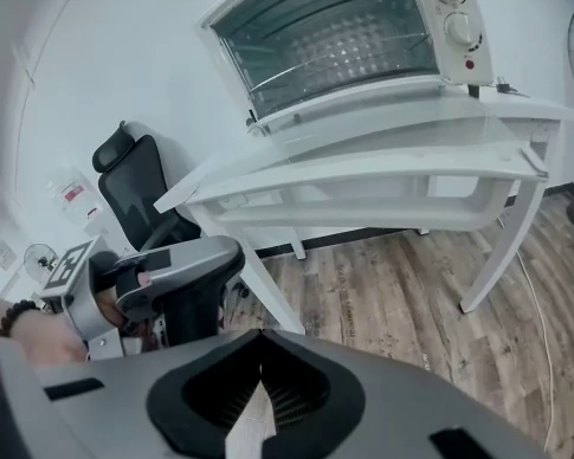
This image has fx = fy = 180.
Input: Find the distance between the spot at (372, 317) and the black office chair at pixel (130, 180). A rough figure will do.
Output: 137 cm
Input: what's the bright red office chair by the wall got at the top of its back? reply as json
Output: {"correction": "the chair is black, not red", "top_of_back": "a headrest"}
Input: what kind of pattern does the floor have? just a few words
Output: brown wood-grain planks
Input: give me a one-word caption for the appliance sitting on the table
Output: oven
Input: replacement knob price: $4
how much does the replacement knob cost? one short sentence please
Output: the replacement knob costs $4.
